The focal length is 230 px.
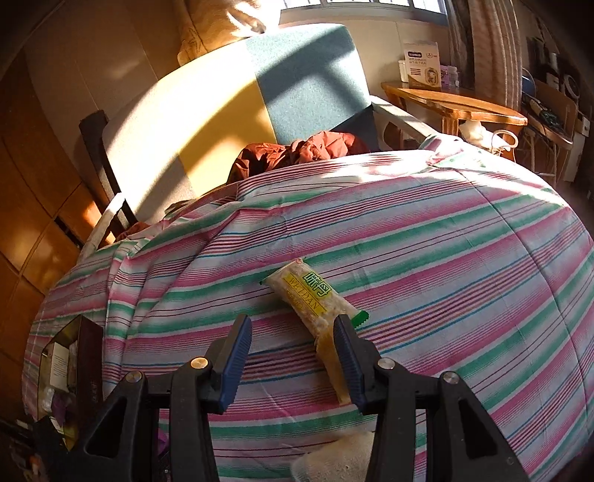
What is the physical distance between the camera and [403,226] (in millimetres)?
275

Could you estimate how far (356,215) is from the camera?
1.002ft

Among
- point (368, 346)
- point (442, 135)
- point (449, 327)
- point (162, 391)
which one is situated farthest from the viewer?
point (442, 135)

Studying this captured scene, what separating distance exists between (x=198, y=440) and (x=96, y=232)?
982 millimetres

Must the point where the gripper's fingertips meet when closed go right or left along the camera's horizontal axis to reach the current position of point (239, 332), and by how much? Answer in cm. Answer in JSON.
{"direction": "left", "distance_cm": 2.5}

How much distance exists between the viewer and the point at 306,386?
18.9 cm

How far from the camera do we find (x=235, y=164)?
21.49 inches

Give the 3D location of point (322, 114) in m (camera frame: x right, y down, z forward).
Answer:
(0.108, -0.508, 0.680)

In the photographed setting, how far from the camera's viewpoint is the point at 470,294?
0.192 meters

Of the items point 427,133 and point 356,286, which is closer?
point 356,286

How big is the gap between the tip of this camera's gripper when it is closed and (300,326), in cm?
10.7

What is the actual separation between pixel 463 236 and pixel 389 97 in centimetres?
95.9

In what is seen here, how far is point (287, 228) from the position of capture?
1.054 ft

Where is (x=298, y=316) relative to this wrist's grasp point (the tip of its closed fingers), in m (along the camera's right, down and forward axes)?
(0.006, 0.025, 0.109)

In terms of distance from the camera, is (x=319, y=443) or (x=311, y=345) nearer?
(x=319, y=443)

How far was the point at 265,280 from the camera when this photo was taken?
0.834 ft

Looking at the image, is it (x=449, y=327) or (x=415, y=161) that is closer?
(x=449, y=327)

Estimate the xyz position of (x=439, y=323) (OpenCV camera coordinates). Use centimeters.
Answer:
(14.8, 6.5, 18.8)

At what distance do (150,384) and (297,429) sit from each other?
6.21 inches

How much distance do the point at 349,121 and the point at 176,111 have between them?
644 mm

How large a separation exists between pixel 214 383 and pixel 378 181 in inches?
14.51

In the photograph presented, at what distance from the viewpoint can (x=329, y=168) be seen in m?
0.369

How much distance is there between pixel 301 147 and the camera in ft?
1.696

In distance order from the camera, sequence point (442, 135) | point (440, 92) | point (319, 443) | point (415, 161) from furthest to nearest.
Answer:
point (440, 92)
point (442, 135)
point (415, 161)
point (319, 443)

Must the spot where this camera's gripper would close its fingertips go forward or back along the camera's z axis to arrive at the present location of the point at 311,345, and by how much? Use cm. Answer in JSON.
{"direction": "forward", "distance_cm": 8.6}

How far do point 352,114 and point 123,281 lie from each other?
84.3 centimetres

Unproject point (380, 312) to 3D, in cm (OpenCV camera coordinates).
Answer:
(9.0, 5.4, 21.7)
